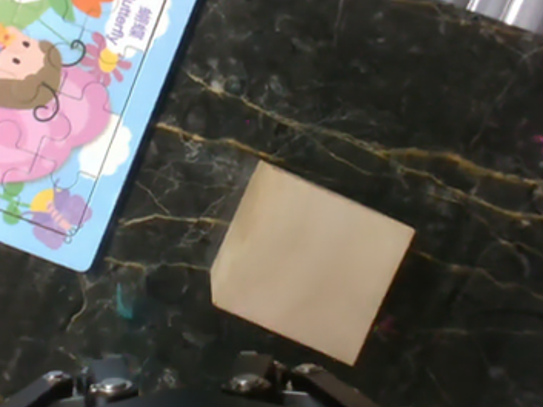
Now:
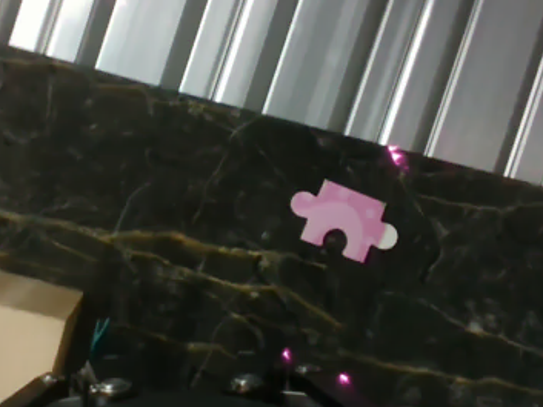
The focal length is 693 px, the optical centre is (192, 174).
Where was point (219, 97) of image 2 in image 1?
[511, 19]
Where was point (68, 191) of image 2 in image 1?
[349, 103]
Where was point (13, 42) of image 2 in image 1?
out of view
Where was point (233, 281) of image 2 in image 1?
[504, 208]
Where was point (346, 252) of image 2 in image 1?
out of view
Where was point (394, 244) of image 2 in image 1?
out of view
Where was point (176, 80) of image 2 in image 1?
out of view
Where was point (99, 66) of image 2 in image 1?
out of view
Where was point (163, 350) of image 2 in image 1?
[427, 268]
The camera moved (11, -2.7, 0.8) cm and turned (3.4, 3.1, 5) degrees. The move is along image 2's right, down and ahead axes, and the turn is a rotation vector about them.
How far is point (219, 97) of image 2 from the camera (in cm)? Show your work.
Match in image 1: (511, 19)
Lens distortion: small
Without the rotation = (511, 19) rotated by (-3.4, -3.1, -5) degrees = (451, 40)
Parallax in x = 451 - 219 = 232 px
Pixels from centre = 451 - 192 = 259 px
Depth = (focal length * move right - pixels from centre * move ahead) / parallax = (693 * 11 - 259 * 0.8) / 232 = (7623 - 207.2) / 232 = 7415.8 / 232 = 32.0 cm
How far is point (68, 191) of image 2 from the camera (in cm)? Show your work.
Match in image 1: (349, 103)
Lens distortion: small
Without the rotation = (349, 103) rotated by (-3.4, -3.1, -5) degrees = (305, 133)
Parallax in x = 305 - 68 = 237 px
Pixels from centre = 305 - 192 = 113 px
Depth = (focal length * move right - pixels from centre * move ahead) / parallax = (693 * 11 - 113 * 0.8) / 237 = (7623 - 90.4) / 237 = 7532.6 / 237 = 31.8 cm
